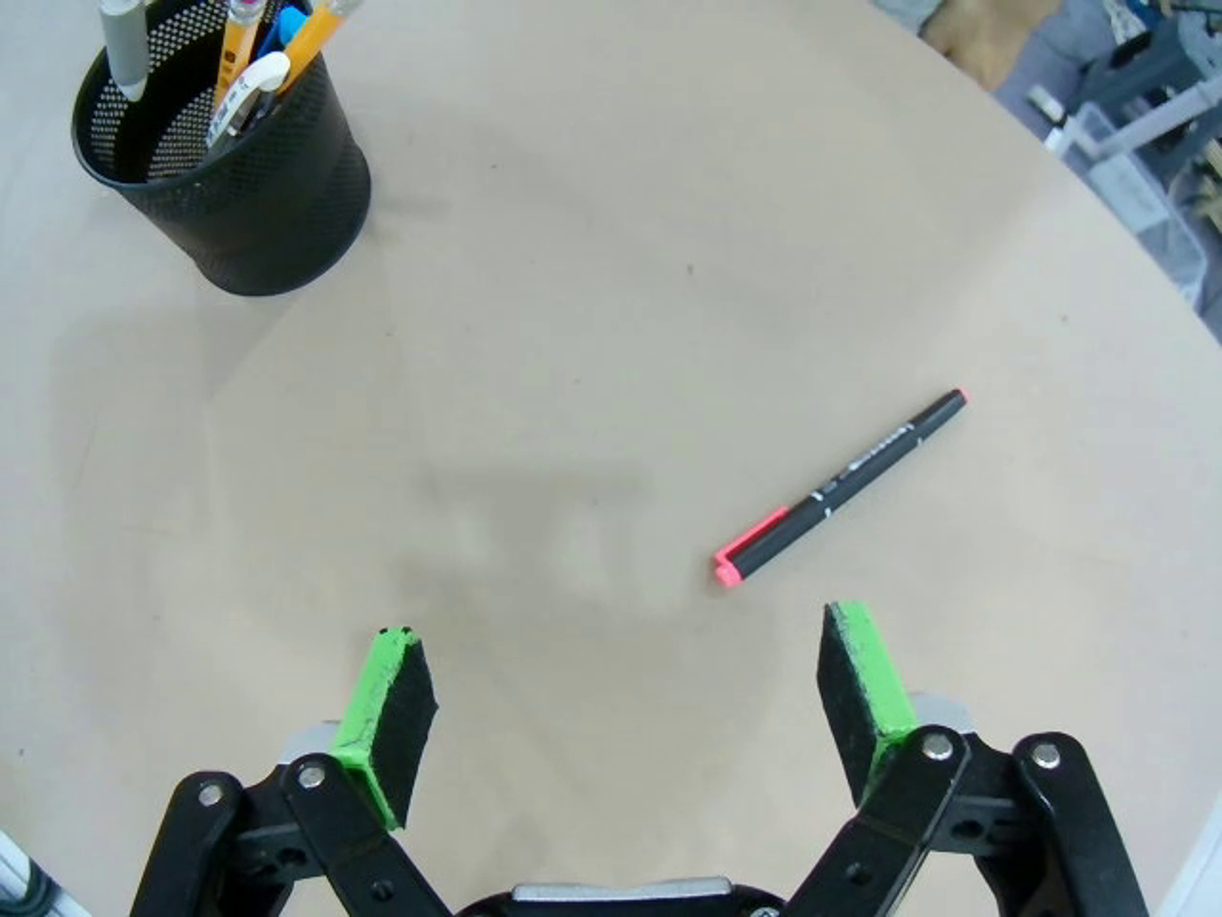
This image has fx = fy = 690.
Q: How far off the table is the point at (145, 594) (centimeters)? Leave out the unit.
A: 0.0
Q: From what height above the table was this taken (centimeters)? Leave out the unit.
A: 24.6
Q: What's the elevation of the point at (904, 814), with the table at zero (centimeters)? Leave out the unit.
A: 17.4
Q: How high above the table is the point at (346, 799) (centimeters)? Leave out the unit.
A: 15.5
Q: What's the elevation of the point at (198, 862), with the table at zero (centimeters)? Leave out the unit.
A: 16.6
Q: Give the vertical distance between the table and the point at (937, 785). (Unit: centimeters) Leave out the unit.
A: 17.1
